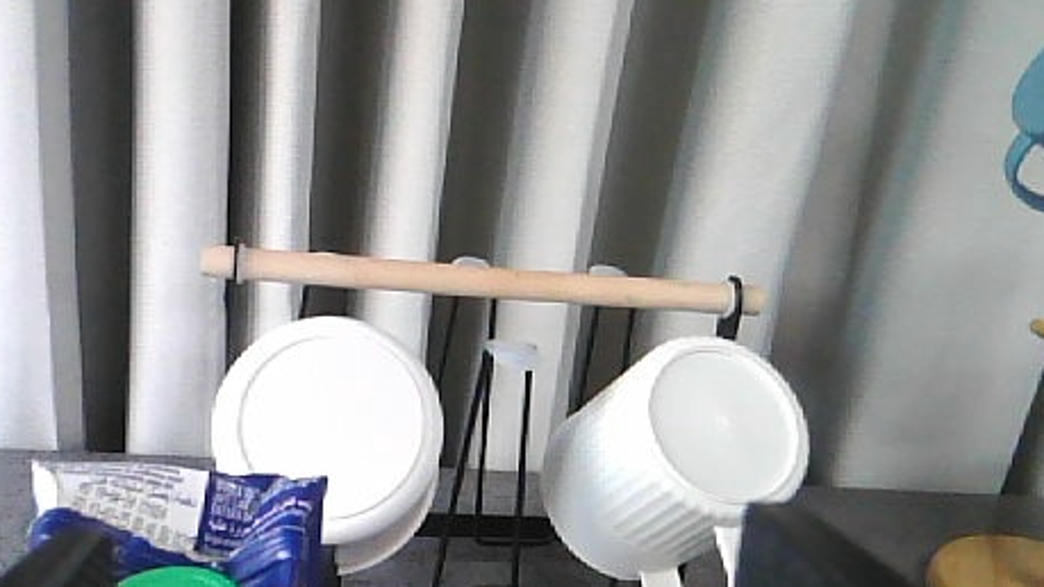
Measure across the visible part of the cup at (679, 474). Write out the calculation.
True size ≈ 11.5 cm
Edges: (599, 569), (772, 366)
Apparent size = √((772 - 599)² + (569 - 366)²) = 267 px
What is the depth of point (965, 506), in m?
0.713
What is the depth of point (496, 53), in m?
0.605
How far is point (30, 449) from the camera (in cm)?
64.5
